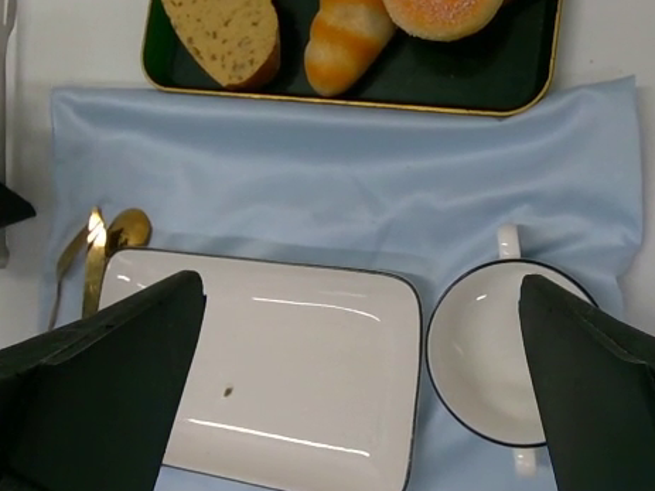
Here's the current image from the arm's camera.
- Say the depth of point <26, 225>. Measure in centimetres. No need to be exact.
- It's roughly 51 cm from the lens.
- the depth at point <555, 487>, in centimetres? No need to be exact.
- Roughly 35 cm from the viewpoint.
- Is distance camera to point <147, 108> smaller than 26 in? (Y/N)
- Y.
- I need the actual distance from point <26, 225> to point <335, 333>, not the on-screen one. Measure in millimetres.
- Just about 306 mm.
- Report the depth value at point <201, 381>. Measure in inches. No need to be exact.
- That's 17 in.
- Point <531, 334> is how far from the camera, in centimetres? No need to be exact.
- Estimated at 14 cm.
